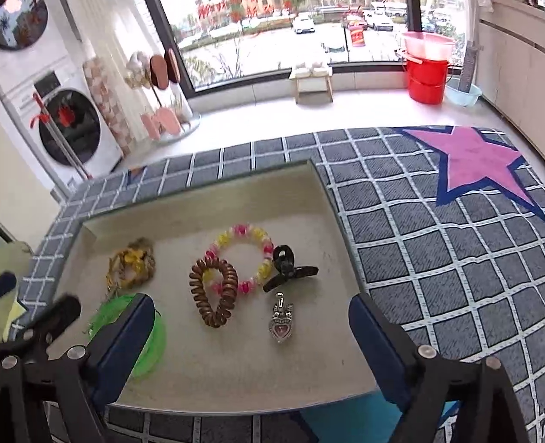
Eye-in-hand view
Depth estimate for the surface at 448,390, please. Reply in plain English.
Seen from the camera, the surface at 448,390 lies at a depth of 5.1 centimetres.
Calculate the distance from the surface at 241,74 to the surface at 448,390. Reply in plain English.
The actual distance between the surface at 241,74 and the surface at 448,390 is close to 205.2 centimetres.
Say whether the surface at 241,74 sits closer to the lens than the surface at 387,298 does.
nope
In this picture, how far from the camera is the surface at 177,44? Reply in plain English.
The surface at 177,44 lies at roughly 153.2 centimetres from the camera.
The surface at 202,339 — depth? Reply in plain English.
From where the picture was taken, the surface at 202,339 is about 18.4 centimetres away.
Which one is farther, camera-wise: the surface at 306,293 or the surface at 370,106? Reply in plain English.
From the camera's viewpoint, the farther of the surface at 306,293 and the surface at 370,106 is the surface at 370,106.
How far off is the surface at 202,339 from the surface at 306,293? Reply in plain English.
The segment joining the surface at 306,293 and the surface at 202,339 has a length of 8.7 centimetres.
